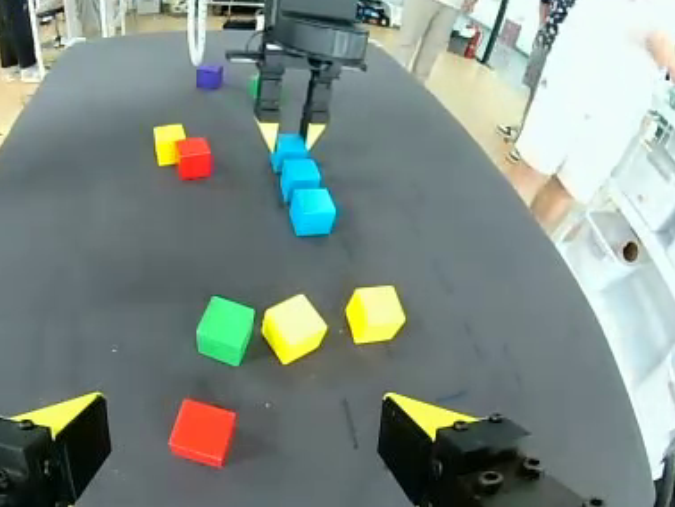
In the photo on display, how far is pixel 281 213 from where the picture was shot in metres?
0.343

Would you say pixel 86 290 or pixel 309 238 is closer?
pixel 86 290

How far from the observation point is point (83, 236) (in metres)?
0.270

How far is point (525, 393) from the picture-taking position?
0.282 metres

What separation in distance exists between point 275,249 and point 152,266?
102 mm

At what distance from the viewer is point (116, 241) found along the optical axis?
0.276 m

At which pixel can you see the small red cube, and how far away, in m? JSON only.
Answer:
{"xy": [204, 432], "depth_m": 0.176}

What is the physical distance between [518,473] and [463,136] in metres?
0.568

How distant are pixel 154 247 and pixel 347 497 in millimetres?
239

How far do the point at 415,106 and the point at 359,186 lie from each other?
277mm

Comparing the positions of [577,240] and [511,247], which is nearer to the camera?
[511,247]

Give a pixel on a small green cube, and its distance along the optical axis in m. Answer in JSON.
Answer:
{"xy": [224, 329], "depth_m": 0.220}

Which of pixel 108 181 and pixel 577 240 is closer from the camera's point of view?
pixel 108 181

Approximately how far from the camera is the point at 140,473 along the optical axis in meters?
0.172

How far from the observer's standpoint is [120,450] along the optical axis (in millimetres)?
177

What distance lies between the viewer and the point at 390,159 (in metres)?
0.450

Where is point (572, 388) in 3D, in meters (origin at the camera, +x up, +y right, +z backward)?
(-0.122, 0.234, -0.297)

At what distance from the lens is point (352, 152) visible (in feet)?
1.443

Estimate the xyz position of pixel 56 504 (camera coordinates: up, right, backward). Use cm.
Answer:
(-5.7, -5.9, -5.2)
